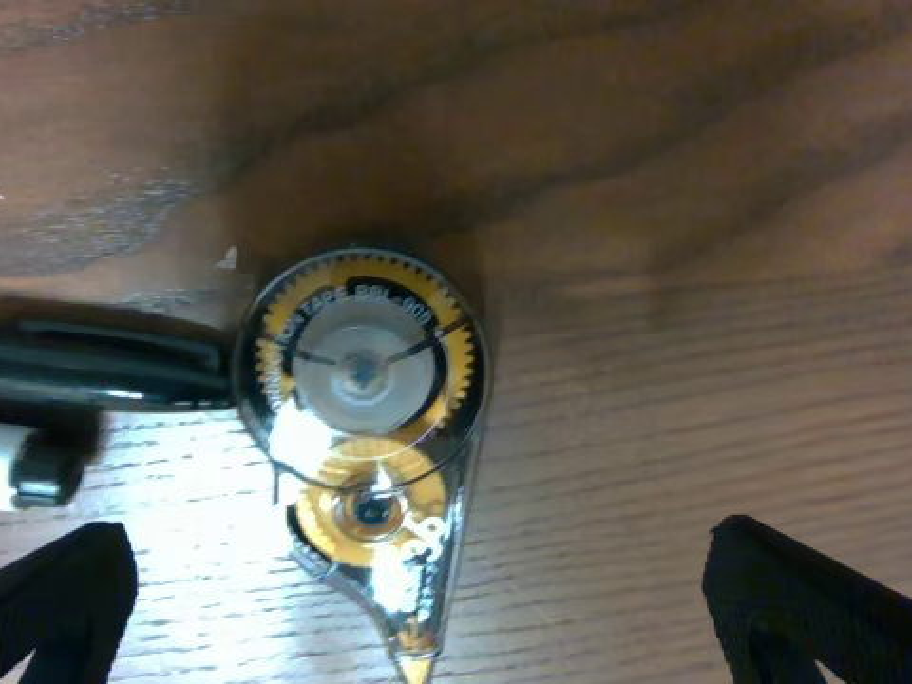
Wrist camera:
**Question:** How far must I push the gripper forward so the fingertips line up with the marker near [35, 361], in millimetres? Format: JSON
**Answer:** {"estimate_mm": 27}

**Question:** My fingers vs the marker near [35, 361]: how far apart, left to right, in millimetres? Format: JSON Use signs: + is left.
**Answer:** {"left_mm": 69}

**Question:** To aim the TCP right at the marker near [35, 361], is that up or down in the image? Format: JSON
**Answer:** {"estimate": "up"}

